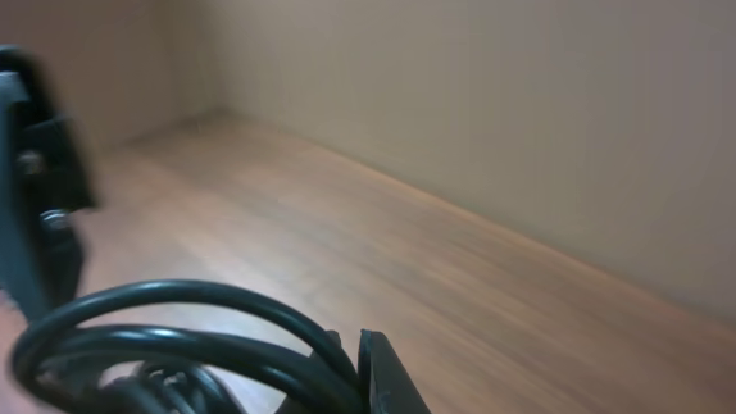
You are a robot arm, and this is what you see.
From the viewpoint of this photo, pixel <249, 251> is 26.2 inches away.
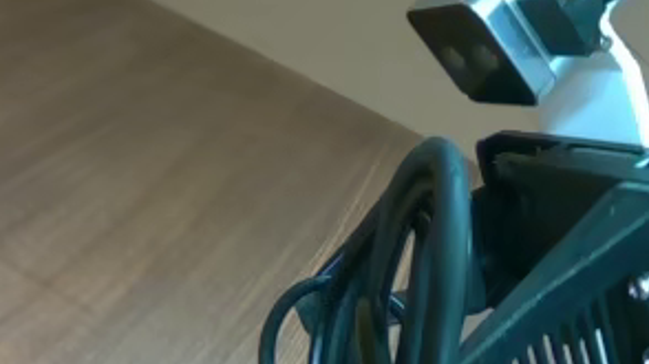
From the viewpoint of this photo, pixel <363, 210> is 30.5 inches away.
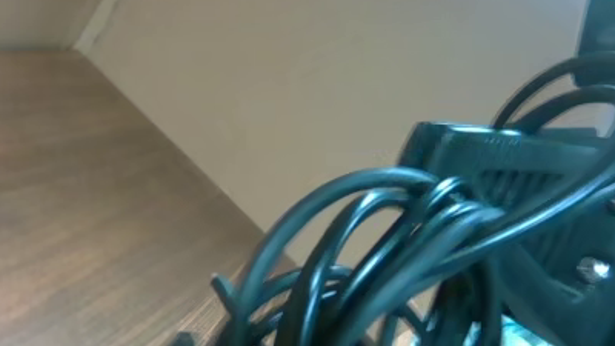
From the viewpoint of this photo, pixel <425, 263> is 4.0 inches away.
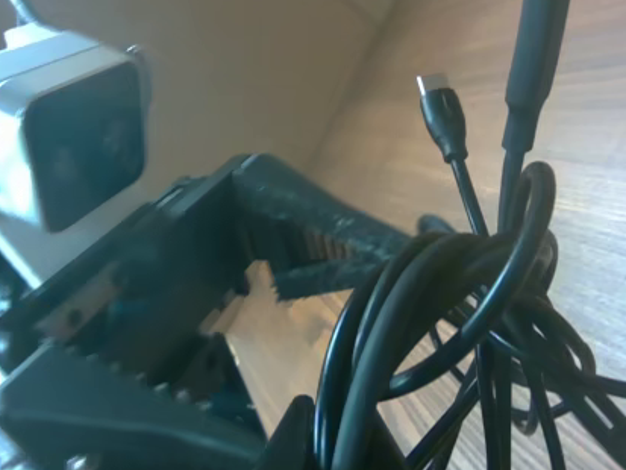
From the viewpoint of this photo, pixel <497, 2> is 24.9 inches away.
